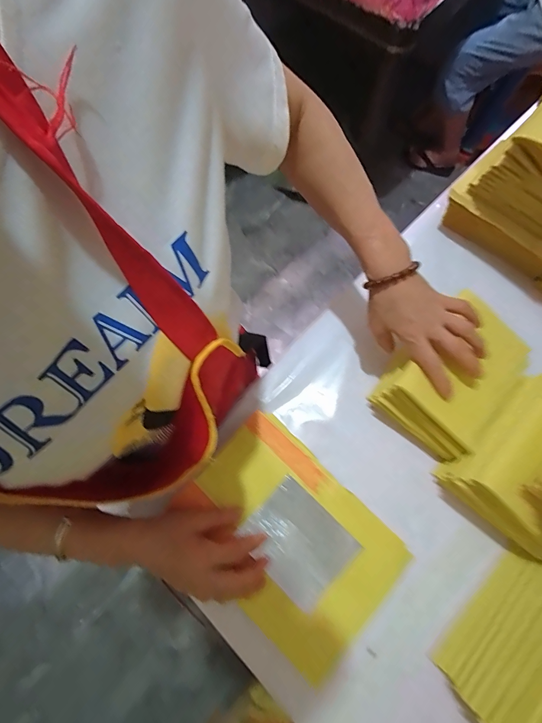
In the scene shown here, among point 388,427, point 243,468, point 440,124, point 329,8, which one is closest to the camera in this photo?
point 243,468

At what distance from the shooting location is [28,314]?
0.157m

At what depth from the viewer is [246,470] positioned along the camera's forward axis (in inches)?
15.50

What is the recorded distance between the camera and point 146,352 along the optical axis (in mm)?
197

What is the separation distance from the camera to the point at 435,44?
1305 mm

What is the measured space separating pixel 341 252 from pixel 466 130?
0.803m

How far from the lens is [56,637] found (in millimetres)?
1192

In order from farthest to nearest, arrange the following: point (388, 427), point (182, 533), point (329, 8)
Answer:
point (329, 8) > point (388, 427) > point (182, 533)

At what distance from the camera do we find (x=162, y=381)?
21.3 centimetres

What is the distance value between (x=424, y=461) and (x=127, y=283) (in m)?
0.400

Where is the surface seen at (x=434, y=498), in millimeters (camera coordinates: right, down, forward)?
(198, 167, 421)

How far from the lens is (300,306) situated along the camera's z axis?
1487 millimetres

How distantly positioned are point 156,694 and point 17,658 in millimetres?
491

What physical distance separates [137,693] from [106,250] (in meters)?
1.529

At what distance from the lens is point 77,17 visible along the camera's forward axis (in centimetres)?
14.1

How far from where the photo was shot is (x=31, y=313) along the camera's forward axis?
157mm

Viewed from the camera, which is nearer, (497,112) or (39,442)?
(39,442)

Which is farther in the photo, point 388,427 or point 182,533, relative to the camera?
point 388,427

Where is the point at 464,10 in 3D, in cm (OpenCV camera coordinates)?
(67.2, -121.8, 120.2)

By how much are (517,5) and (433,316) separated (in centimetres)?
160.3

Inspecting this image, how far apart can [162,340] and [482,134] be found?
77.21 inches

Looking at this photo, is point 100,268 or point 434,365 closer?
point 100,268

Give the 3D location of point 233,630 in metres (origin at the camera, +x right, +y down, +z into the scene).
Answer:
(-0.041, 0.301, 0.388)
